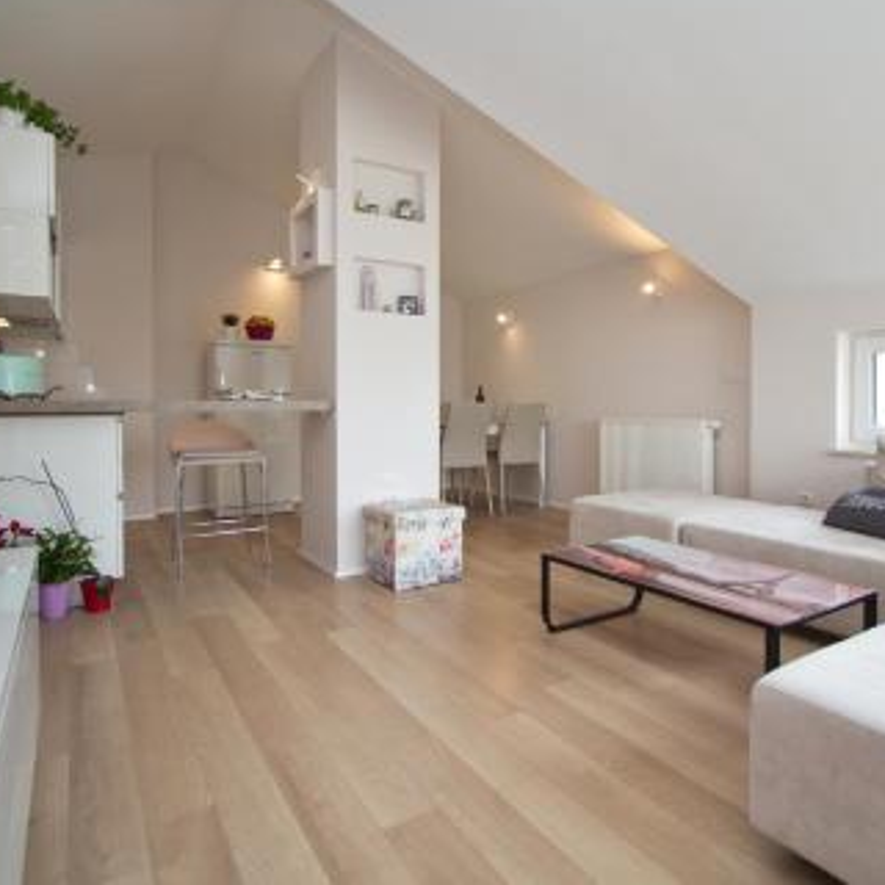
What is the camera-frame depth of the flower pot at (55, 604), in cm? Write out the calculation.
Edge pixels: (55, 582), (55, 620)
Actual size parallel to the image plane ≈ 16.3 cm
Apparent size = 620 - 582 = 38 px
Focal length ≈ 660 px
Depth = focal length · actual size / apparent size = 660 · 16.3 / 38 = 283.1 cm
